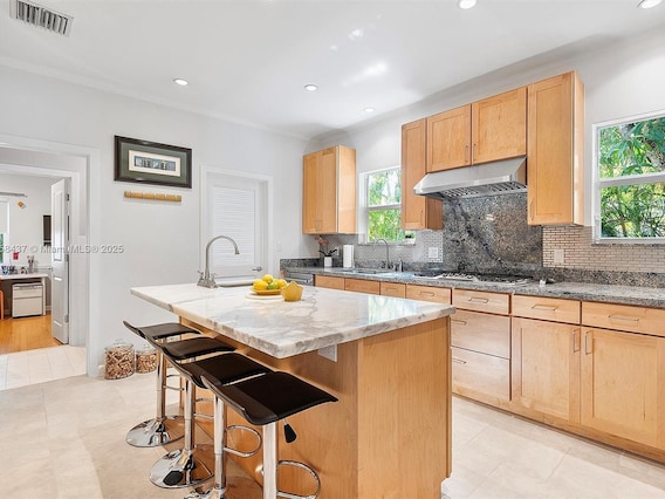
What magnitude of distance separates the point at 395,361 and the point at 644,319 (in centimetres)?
158

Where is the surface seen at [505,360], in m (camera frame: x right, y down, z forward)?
(1.25, 0.80, 2.59)

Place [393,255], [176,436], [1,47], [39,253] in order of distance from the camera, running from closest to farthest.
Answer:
[176,436]
[1,47]
[393,255]
[39,253]

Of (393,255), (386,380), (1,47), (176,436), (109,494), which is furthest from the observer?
(393,255)

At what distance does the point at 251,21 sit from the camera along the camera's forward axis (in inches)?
97.5

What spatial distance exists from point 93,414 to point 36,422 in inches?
12.9

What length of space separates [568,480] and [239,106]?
13.5 ft

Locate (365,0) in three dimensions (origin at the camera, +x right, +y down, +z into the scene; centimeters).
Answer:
(21, -151, 222)

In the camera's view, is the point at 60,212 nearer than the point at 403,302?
No

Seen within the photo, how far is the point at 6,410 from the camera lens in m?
2.83

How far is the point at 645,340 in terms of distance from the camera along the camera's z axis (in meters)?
1.98

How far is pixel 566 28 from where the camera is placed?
2.43m

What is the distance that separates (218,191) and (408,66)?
2.56 meters

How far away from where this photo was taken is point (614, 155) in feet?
8.78

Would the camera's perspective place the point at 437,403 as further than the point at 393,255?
No

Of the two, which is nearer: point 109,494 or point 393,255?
point 109,494

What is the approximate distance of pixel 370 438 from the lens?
1387 millimetres

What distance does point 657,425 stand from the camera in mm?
1948

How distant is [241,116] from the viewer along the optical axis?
14.0ft

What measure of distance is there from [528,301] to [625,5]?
6.33 ft

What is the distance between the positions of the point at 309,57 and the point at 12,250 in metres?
6.99

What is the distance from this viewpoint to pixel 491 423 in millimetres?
2500

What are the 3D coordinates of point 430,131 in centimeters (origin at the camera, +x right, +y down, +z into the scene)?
(92, -110, 339)
